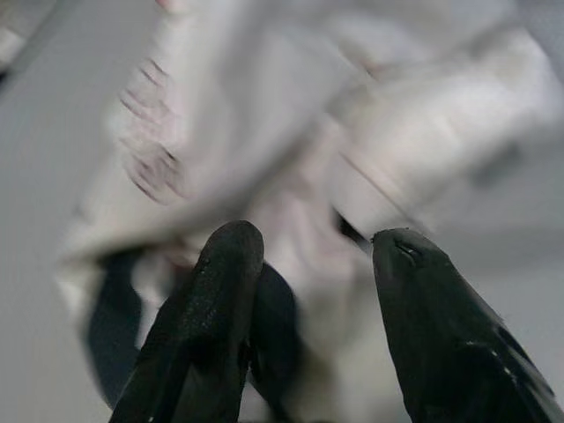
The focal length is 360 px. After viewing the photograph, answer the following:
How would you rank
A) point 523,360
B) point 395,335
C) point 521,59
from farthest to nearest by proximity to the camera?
point 521,59 > point 395,335 > point 523,360

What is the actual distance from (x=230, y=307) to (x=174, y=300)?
0.42 inches

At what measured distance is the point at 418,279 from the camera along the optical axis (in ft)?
0.24

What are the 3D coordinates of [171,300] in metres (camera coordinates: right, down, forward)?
(-0.022, 0.017, 0.068)

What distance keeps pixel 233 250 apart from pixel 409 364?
43mm

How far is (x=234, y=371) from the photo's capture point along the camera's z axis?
6.8 centimetres

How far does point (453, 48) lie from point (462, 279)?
4.78 inches

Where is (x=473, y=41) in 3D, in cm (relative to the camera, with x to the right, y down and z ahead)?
(7.9, -7.2, 15.2)

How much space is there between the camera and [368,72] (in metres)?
0.15

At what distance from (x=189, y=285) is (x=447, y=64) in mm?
142

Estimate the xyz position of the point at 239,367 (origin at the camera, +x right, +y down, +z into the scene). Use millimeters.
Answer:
(-9, 30, 69)

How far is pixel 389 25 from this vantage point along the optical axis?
0.490ft

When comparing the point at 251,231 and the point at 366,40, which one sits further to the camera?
the point at 366,40

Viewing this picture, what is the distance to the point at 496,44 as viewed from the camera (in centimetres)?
15.0

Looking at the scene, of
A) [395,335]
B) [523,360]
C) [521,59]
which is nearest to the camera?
[523,360]

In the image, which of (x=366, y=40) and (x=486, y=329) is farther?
(x=366, y=40)

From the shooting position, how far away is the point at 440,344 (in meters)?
0.06

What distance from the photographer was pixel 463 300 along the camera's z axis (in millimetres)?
65

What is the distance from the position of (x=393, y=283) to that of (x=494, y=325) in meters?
0.02

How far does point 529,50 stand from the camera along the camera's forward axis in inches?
5.72

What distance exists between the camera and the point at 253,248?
90mm

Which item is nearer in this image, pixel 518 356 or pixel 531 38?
pixel 518 356
